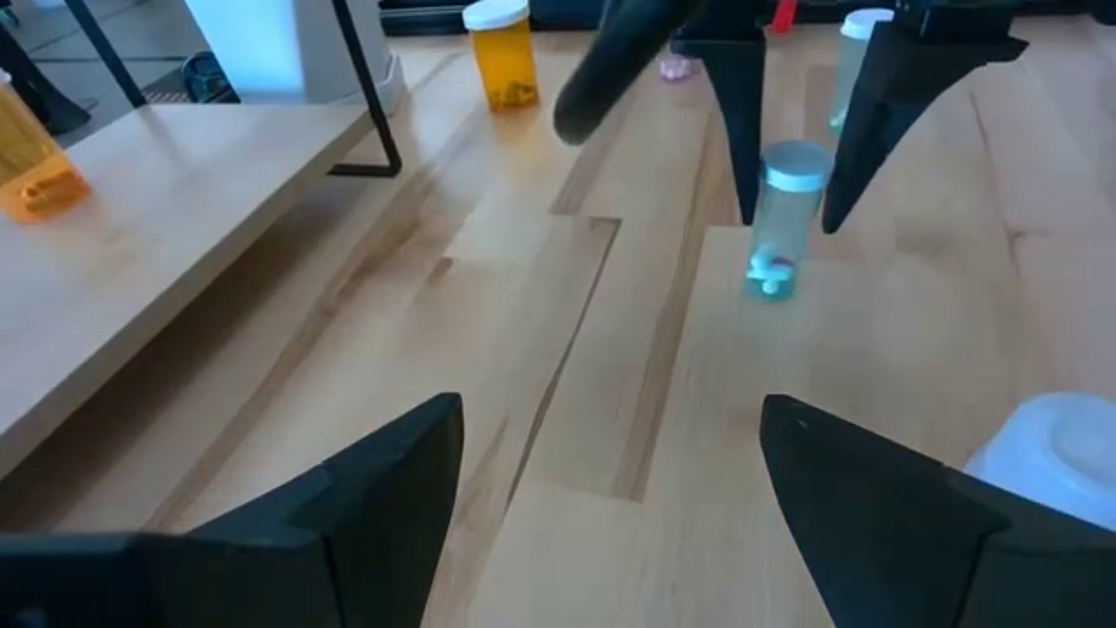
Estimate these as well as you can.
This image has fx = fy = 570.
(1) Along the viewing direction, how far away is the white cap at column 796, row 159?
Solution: ~20.7 centimetres
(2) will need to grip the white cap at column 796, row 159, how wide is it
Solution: ~2.3 centimetres
